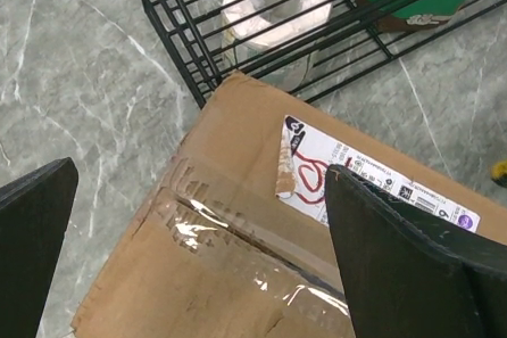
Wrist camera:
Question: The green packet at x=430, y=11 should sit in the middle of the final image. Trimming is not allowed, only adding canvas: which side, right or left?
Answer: Right.

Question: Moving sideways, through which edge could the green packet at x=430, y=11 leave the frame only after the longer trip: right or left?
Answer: Left.

